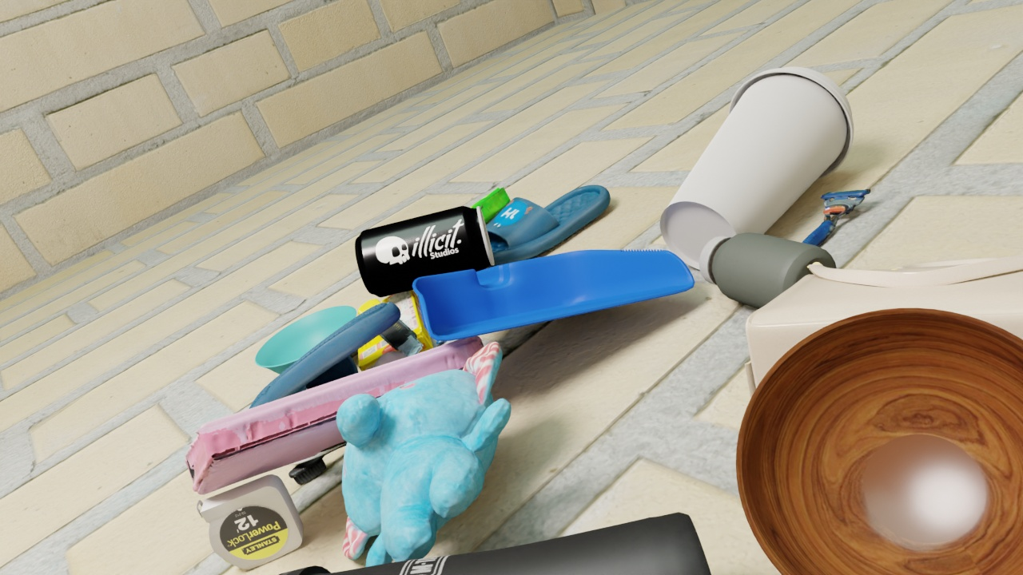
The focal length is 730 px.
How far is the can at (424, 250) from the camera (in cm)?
84.1
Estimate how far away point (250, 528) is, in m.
0.54
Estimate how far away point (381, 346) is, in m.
0.80
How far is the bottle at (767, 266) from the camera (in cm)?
59.7
